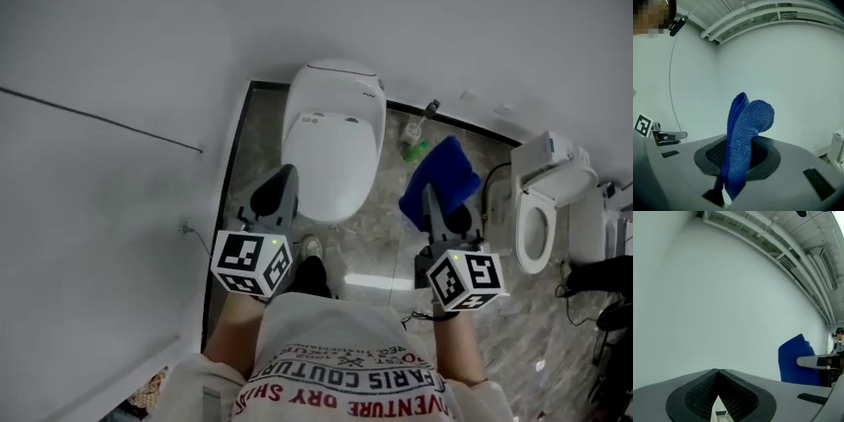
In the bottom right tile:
distant one of the surface at x=754, y=336, the surface at x=742, y=247: surface at x=742, y=247
estimated depth of the surface at x=709, y=264 (cm): 105.1
camera-to-surface at x=720, y=325 distance (cm): 98.1
the surface at x=765, y=332 distance from lens (cm): 136.4
distance camera to the surface at x=718, y=310 (cm): 100.1
the surface at x=642, y=321 depth value (cm): 53.1
est. distance the surface at x=642, y=321 to the surface at x=718, y=310 (cm): 79.8
